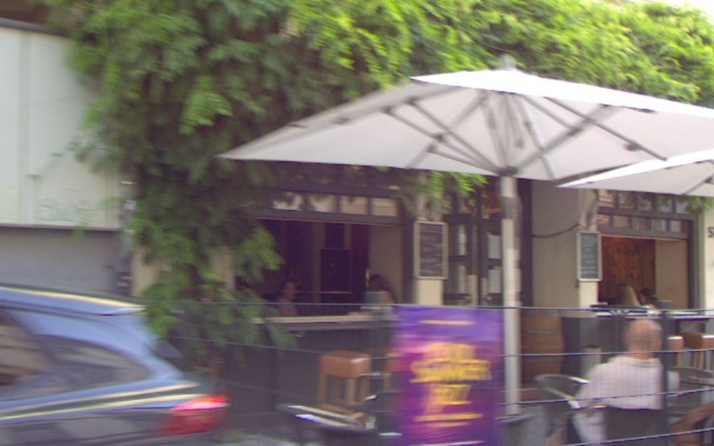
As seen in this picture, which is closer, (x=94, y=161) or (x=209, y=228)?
(x=94, y=161)

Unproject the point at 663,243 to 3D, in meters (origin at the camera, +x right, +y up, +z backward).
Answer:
(4.63, -0.33, -12.69)

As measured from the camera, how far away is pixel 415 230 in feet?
29.1

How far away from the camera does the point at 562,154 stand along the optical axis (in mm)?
6148

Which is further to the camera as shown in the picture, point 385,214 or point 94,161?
point 385,214

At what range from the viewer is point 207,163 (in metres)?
7.14

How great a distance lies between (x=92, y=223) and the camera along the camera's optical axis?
21.8 feet

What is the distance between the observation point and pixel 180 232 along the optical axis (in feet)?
22.7

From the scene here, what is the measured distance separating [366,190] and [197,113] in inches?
109

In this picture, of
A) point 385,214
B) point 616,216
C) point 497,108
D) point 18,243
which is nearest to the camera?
point 497,108

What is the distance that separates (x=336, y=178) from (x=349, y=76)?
2087 mm

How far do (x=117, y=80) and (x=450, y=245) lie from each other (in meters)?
5.47

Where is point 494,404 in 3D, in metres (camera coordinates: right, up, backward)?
(1.52, -1.96, -8.91)

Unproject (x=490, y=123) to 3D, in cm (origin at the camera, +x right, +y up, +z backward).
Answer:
(90, 65, -557)

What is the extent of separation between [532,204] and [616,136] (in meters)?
5.61

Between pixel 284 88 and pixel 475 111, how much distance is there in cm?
156

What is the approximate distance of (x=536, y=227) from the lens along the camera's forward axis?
11115 millimetres

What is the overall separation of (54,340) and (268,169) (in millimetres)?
5178

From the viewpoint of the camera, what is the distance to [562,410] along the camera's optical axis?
5.17 metres

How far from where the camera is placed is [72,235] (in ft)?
21.5

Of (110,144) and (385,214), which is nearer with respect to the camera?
(110,144)

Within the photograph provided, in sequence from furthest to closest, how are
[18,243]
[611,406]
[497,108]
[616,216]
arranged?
[616,216]
[18,243]
[497,108]
[611,406]

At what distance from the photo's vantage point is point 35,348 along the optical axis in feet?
8.13
